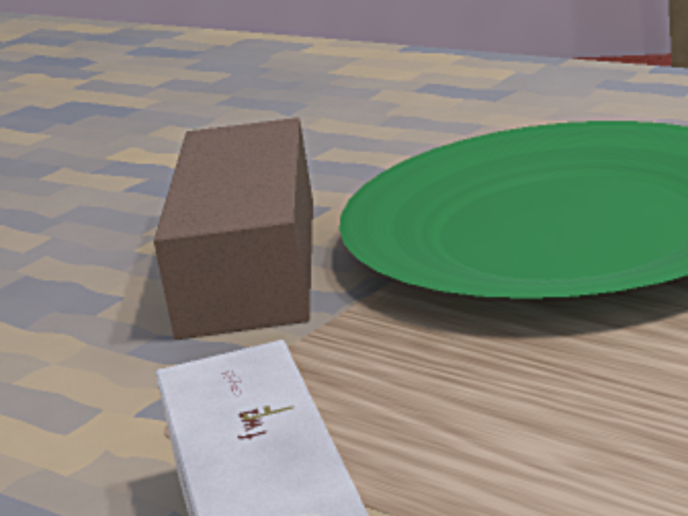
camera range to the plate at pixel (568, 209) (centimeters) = 63
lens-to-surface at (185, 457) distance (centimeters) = 41
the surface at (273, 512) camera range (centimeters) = 37
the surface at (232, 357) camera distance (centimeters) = 46
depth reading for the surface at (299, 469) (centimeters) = 39
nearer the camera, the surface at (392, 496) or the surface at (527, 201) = surface at (392, 496)
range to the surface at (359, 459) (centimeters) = 47
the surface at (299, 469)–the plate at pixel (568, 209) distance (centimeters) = 27
